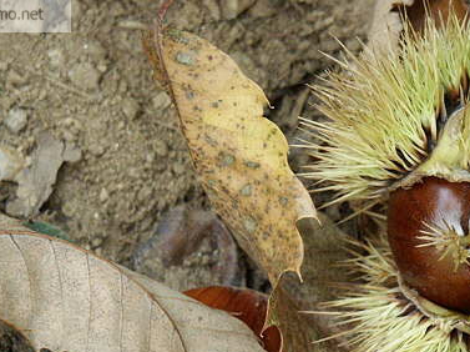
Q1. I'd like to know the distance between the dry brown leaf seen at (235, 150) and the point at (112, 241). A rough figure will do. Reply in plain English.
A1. It's about 5 cm.

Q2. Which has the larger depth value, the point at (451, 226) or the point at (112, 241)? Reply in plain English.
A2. The point at (112, 241) is farther.

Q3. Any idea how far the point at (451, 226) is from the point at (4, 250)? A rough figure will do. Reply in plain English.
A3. 8 cm

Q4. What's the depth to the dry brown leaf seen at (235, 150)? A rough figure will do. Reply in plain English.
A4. Roughly 24 cm.

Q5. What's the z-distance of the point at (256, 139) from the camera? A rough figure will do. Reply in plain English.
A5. The camera is 24 cm from the point at (256, 139).

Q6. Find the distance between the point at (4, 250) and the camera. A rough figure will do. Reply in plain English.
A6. Approximately 24 cm.

